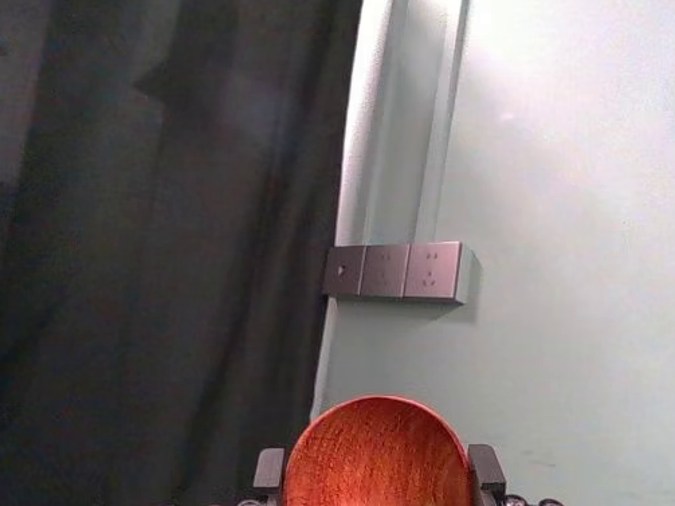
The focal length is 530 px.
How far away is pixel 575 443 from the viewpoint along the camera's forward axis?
25.05 inches

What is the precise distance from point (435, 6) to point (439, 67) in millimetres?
131

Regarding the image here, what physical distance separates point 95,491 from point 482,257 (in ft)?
2.165

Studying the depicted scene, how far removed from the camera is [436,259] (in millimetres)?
780

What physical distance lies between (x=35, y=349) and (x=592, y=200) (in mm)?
777

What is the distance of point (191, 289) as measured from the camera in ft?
2.723

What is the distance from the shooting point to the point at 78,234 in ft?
2.450

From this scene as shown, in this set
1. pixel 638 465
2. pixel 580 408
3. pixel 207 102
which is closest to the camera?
pixel 638 465

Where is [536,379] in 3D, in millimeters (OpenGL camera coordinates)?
(262, -166, -687)

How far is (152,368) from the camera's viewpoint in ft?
2.609

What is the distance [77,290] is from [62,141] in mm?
207

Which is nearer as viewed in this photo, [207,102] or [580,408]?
[580,408]

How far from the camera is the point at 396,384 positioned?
32.35 inches

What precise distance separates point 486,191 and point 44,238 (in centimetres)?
63.4

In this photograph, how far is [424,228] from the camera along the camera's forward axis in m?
0.853

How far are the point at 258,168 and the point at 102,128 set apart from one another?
24.7 centimetres

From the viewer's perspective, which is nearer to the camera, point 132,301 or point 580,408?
point 580,408

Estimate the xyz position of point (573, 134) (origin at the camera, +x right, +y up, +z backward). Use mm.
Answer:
(328, 164, -734)

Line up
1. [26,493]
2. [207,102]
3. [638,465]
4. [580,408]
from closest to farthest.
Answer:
1. [638,465]
2. [580,408]
3. [26,493]
4. [207,102]

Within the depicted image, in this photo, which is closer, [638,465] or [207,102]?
[638,465]

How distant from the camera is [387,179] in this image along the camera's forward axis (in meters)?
0.931

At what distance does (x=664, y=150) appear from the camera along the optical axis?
2.148 feet

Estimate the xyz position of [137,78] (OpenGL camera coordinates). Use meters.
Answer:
(-0.297, 0.259, -0.792)
